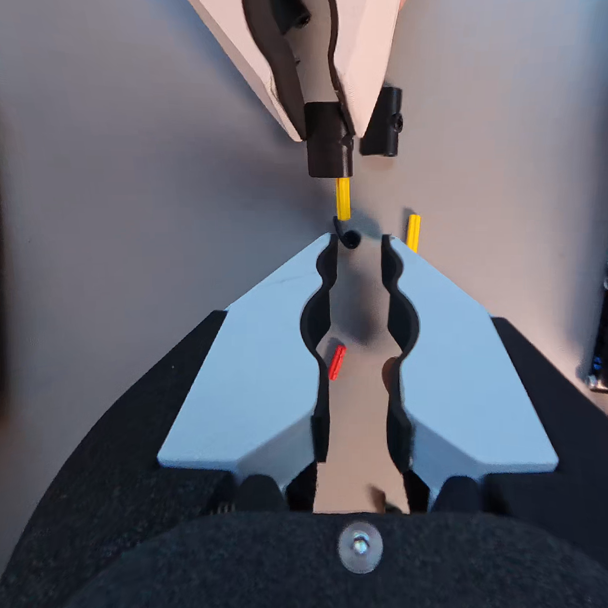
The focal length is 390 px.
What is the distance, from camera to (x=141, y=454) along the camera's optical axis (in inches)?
2.80

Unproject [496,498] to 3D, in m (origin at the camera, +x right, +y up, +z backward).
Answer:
(0.031, -0.030, -0.060)

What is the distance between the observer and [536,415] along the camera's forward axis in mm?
67

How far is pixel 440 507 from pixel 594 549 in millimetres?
21

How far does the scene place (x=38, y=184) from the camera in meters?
0.186

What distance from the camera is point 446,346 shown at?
83 millimetres

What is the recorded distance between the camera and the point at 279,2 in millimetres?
139

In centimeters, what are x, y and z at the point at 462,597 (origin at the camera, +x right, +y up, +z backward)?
(1.9, -3.4, -4.6)

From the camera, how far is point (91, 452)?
73 mm

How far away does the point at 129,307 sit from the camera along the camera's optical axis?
0.189 meters

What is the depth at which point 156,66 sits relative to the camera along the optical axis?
16.2cm

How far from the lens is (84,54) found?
0.168 metres

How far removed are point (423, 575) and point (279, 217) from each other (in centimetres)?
13.6

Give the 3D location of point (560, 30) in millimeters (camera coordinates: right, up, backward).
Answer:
(93, 100, -121)
